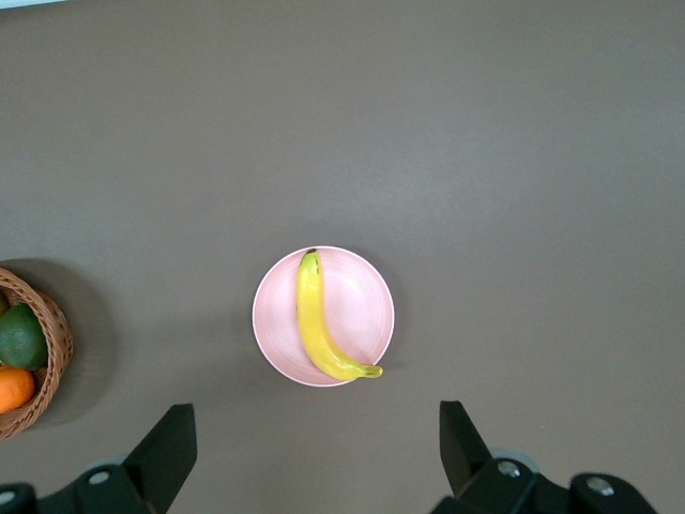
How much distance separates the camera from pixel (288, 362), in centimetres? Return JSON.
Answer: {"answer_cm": 58.9}
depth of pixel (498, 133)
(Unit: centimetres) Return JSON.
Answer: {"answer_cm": 58.6}
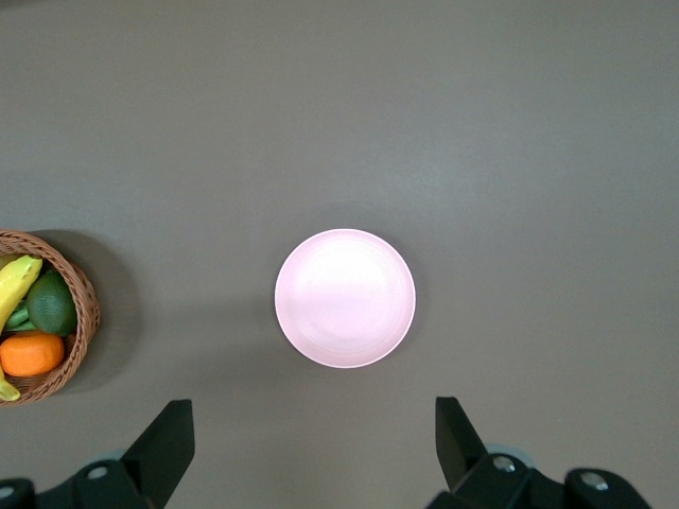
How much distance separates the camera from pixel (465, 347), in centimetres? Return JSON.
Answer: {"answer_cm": 59.6}
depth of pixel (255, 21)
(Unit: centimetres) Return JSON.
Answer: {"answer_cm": 58.3}
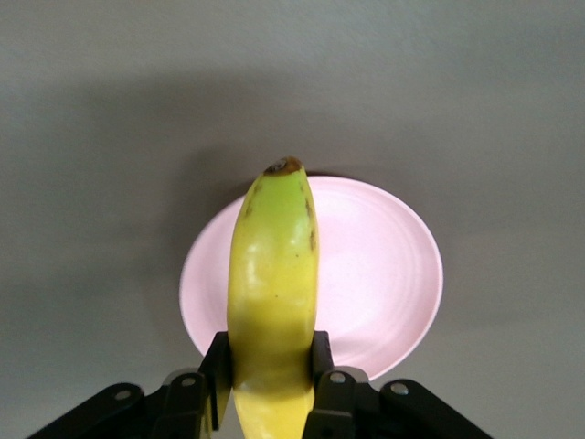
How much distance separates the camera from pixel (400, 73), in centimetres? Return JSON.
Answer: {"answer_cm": 23.1}
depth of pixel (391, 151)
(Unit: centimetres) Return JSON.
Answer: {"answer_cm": 25.1}
